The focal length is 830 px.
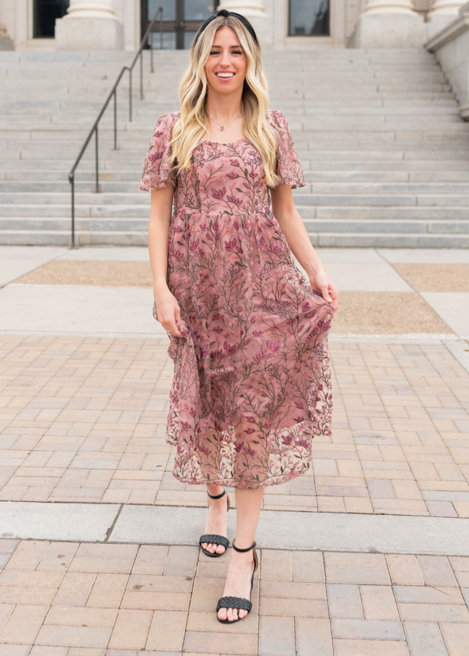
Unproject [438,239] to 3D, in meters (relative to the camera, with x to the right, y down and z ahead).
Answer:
(2.82, -1.22, 11.42)

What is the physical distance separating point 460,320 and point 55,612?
5.09 m

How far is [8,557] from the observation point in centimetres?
307

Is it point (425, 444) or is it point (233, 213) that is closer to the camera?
point (233, 213)

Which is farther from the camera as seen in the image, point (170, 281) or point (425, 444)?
point (425, 444)

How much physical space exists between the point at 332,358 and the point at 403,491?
2250mm

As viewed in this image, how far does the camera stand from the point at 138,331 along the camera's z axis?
6566 millimetres

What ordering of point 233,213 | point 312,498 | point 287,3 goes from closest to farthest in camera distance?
point 233,213, point 312,498, point 287,3

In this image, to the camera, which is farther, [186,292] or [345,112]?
[345,112]

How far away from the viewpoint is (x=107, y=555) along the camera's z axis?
3109 millimetres

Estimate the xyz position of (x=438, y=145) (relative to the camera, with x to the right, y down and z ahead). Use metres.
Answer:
(3.54, -3.17, 14.38)

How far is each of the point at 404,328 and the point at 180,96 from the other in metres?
4.30

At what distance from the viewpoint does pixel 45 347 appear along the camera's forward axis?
608cm

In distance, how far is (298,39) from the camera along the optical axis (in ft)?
73.8

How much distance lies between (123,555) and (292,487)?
93 centimetres

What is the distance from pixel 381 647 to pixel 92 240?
945 centimetres

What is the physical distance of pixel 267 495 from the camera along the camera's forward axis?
12.0 ft

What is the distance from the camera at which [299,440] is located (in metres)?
2.95

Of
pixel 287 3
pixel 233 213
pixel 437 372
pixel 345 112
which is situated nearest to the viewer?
pixel 233 213

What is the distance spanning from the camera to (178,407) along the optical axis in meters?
2.85

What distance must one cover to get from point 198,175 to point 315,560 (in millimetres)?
1480

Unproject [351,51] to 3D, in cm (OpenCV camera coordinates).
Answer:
(253, -601, 1802)

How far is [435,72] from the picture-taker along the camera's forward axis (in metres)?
16.9
